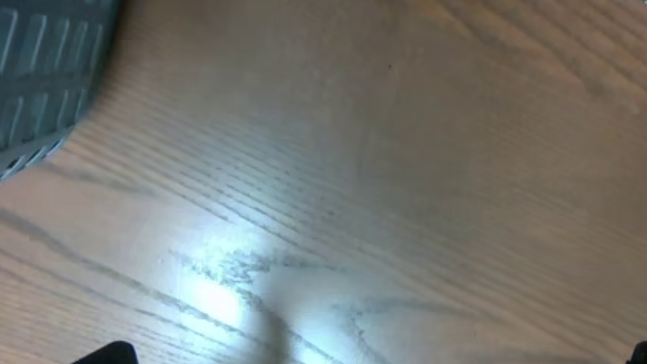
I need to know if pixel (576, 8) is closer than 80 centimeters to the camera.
Yes
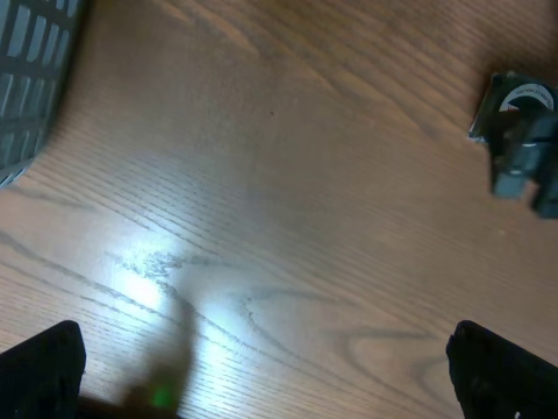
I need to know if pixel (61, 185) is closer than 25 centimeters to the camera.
No
